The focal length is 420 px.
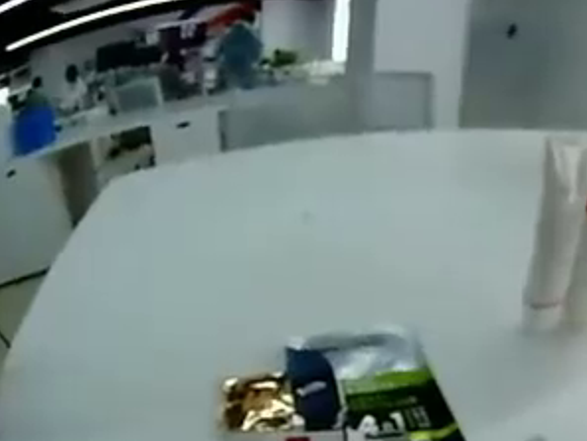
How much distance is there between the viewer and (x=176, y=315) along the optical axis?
1.435 ft

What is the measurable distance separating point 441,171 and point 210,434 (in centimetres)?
69.0

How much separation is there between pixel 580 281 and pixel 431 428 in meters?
0.200

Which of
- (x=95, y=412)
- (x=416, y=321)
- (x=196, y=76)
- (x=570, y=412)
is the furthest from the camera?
(x=196, y=76)

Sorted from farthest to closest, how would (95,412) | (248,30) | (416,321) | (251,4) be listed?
(251,4)
(248,30)
(416,321)
(95,412)

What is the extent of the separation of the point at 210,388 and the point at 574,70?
3.028 metres

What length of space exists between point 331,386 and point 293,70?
5.213m

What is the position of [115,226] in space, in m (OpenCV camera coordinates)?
(-0.337, -0.003, 0.734)

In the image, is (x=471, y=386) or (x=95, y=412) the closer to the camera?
(x=471, y=386)

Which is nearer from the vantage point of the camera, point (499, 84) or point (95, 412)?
point (95, 412)

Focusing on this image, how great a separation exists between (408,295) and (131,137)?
449.1 cm

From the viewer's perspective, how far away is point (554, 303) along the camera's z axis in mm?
311

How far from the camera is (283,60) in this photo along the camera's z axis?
524.0 cm

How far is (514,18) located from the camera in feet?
8.912

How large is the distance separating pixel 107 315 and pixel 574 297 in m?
0.507

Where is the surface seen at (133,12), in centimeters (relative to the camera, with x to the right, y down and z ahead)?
(-226.7, -266.0, 467.4)

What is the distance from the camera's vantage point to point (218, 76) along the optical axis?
388.6cm

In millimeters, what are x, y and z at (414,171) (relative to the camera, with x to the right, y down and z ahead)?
(237, -102, 817)

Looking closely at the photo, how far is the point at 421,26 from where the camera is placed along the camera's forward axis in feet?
8.408

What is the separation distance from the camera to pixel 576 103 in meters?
2.372

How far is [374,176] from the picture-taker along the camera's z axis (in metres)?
0.797

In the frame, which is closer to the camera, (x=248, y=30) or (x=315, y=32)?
(x=248, y=30)

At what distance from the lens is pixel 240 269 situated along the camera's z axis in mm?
512
